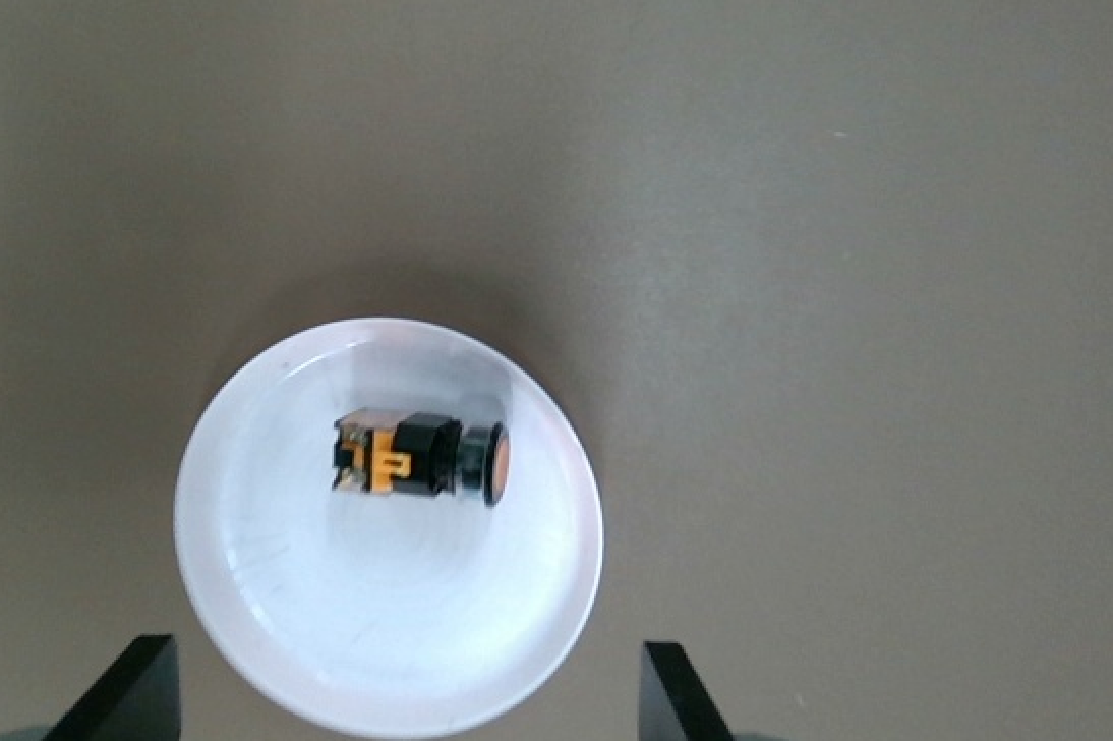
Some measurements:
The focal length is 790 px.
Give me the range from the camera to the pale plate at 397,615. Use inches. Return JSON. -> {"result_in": 14}
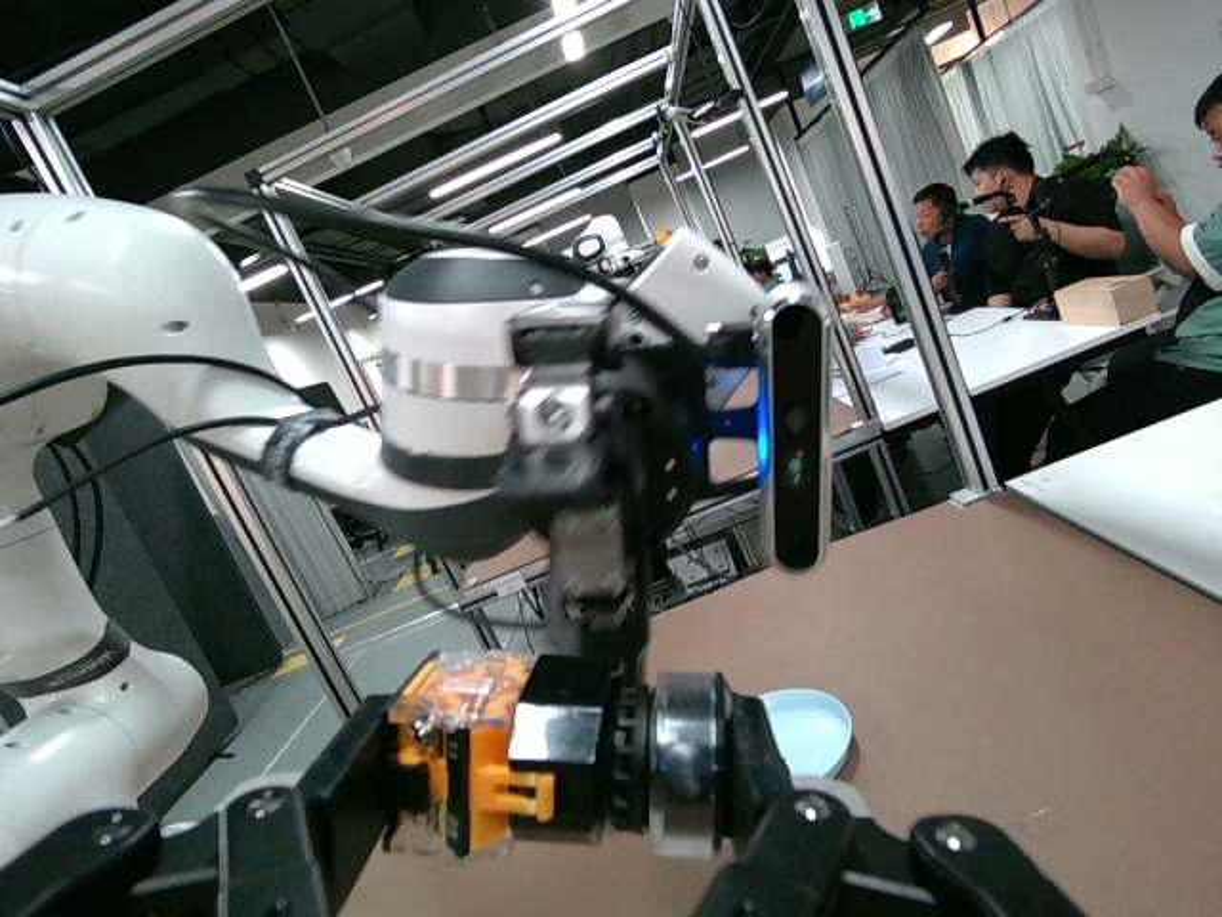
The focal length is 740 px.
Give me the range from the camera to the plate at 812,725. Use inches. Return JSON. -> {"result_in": 32}
